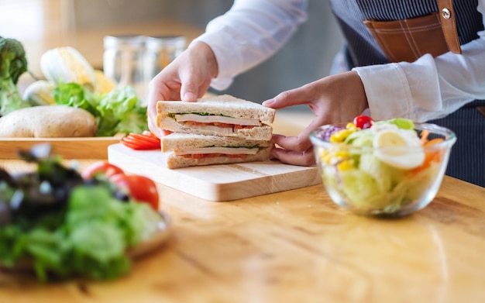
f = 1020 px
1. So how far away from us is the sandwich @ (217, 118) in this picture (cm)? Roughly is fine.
Roughly 123 cm from the viewpoint.
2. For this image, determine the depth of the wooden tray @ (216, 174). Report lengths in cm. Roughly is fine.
Approximately 118 cm.
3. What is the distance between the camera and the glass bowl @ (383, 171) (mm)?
Somewhere near 1025 mm.
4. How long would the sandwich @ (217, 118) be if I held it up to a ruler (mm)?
Maybe 140 mm.
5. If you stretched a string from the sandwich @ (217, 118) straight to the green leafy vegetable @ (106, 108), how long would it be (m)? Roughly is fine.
Somewhere around 0.26 m.
